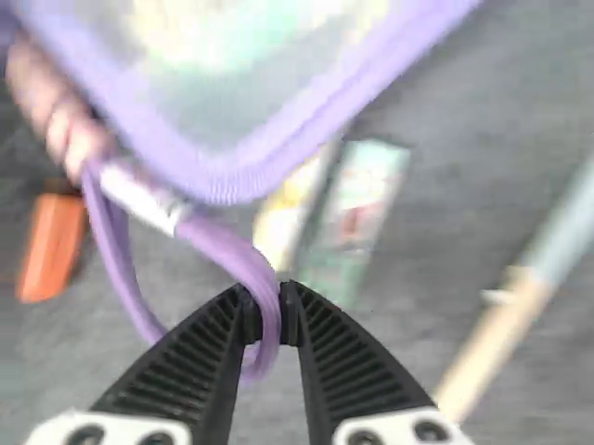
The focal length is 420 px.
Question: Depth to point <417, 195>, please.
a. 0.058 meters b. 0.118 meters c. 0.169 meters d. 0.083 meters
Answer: c

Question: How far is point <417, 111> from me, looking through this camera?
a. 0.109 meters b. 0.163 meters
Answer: b

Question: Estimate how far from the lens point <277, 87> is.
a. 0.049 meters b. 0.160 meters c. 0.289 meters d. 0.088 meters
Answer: b

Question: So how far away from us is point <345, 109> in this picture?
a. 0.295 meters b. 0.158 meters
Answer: b

